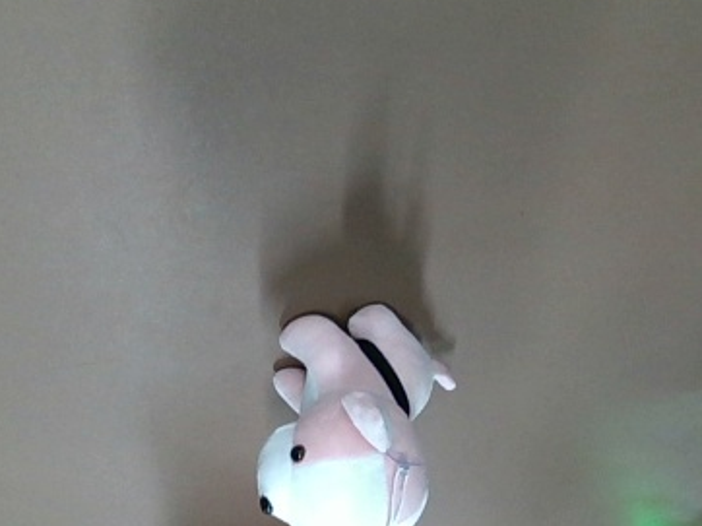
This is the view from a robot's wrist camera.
(1) How do pixel column 183, row 416 and pixel column 561, row 523 compare, which is closer to the camera?
Solution: pixel column 183, row 416
(2) Say the depth of pixel column 695, row 290.
Solution: 0.634 meters
(3) Say which is more distant from the camera: pixel column 671, row 305 or pixel column 400, row 26.
Solution: pixel column 671, row 305
(4) Pixel column 99, row 61 and pixel column 534, row 204: which is further from the camera?
Solution: pixel column 534, row 204
(5) How much is the distance from pixel column 671, row 305 to pixel column 695, row 290?
Solution: 0.022 meters
(6) Pixel column 400, row 26 to pixel column 99, row 61, how far?
Solution: 0.172 meters
(7) Please give distance of pixel column 183, row 416 from pixel column 561, row 523.
Solution: 0.466 meters
